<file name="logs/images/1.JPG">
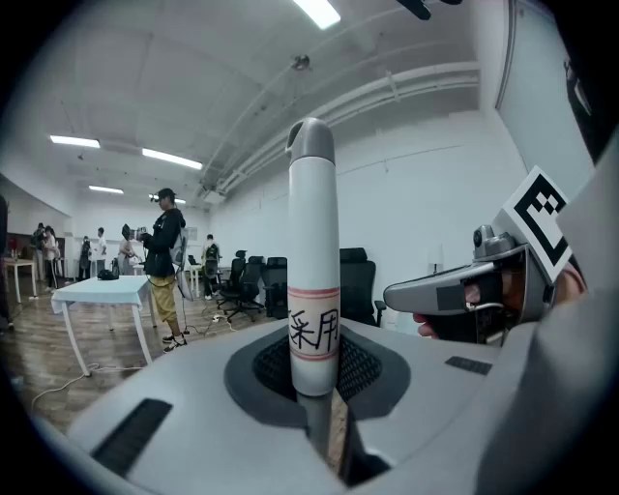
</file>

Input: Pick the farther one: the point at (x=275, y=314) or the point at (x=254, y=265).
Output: It would be the point at (x=254, y=265).
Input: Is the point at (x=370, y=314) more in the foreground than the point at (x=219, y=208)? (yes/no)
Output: yes
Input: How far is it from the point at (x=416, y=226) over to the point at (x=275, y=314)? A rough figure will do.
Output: My estimate is 170 cm.
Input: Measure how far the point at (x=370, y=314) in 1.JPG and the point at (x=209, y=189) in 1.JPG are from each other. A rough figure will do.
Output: 447 cm
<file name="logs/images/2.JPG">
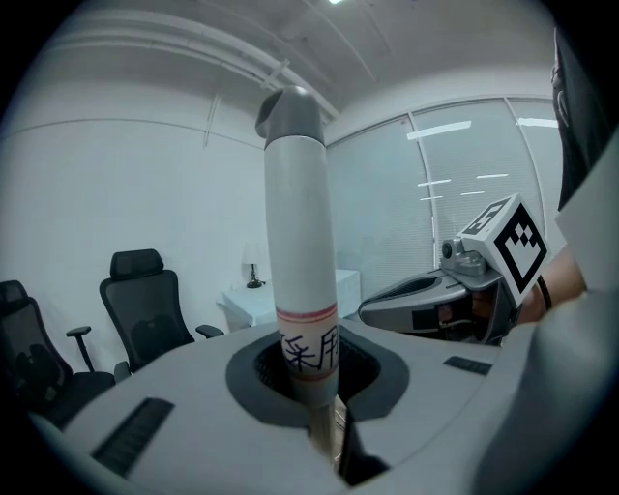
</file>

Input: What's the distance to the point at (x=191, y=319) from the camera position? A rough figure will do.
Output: 85 cm.
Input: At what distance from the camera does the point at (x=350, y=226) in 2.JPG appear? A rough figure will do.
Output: 166 cm from the camera.
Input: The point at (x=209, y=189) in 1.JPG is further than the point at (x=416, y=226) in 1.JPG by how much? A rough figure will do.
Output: About 208 cm.
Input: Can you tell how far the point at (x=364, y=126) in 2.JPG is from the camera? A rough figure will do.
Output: Approximately 138 cm.
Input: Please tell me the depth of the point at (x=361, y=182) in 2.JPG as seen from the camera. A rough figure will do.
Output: Roughly 153 cm from the viewpoint.
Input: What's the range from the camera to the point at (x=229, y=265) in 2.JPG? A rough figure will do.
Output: Roughly 112 cm.
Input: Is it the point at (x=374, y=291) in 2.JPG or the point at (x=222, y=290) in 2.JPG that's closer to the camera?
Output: I'd say the point at (x=222, y=290) in 2.JPG.
